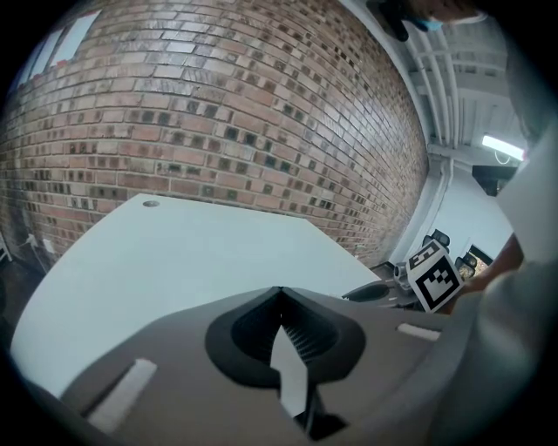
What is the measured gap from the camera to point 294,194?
66.5cm

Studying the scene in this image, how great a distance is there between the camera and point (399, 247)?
7.260 ft

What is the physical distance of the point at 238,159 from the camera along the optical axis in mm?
485

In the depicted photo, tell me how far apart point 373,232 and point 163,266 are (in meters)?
1.696

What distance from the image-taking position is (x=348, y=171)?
29.51 inches

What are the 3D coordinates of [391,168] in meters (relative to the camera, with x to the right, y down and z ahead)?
(1.076, -0.516, 0.972)

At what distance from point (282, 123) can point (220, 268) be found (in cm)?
58.4

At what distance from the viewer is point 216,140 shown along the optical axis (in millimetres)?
419

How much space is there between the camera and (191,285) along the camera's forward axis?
6.97 inches

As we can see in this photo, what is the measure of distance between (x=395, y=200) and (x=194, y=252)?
1916 mm

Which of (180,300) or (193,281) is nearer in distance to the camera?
(180,300)

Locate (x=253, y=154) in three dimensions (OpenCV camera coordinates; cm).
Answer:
(-10.4, -27.9, 49.8)

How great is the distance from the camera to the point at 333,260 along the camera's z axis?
403 millimetres

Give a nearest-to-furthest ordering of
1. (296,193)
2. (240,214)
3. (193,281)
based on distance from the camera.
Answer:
1. (193,281)
2. (240,214)
3. (296,193)

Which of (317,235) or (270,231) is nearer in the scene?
(270,231)

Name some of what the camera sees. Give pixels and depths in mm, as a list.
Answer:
- brick wall (217, 113): 373 mm

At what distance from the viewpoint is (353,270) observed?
1.250 feet

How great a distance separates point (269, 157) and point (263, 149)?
0.140 ft
